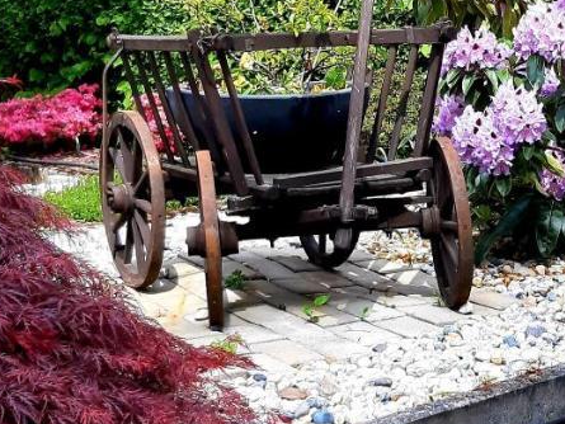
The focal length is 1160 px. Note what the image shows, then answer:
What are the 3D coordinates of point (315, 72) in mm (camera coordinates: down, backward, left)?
(-731, -6087, -174)

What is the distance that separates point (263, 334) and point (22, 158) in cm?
468

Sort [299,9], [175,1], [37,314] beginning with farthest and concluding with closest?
1. [175,1]
2. [299,9]
3. [37,314]

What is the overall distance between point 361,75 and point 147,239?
101 cm

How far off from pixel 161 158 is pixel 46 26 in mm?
4524

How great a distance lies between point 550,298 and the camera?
3985 millimetres

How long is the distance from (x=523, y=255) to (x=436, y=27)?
3.83 feet

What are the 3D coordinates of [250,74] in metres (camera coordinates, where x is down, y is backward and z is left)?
(-0.69, -5.78, 0.16)

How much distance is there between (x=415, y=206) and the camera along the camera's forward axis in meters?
4.78

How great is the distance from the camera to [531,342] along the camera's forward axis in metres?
3.50

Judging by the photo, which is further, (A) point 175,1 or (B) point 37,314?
(A) point 175,1

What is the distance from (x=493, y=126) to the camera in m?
4.23

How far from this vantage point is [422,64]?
5.96 metres

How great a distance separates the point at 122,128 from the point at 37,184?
2725 mm

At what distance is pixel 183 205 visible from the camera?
605 cm

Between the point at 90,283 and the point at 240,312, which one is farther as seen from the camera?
the point at 240,312

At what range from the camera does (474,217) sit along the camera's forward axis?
4.78m

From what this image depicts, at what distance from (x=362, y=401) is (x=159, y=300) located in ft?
4.21

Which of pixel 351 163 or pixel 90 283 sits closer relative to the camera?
pixel 90 283

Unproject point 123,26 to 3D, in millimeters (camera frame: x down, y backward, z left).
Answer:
(-1321, -8288, 1120)

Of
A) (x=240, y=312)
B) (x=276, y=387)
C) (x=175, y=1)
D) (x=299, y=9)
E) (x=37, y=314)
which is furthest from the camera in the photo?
(x=175, y=1)

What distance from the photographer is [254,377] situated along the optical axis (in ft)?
10.6

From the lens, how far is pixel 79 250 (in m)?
4.68
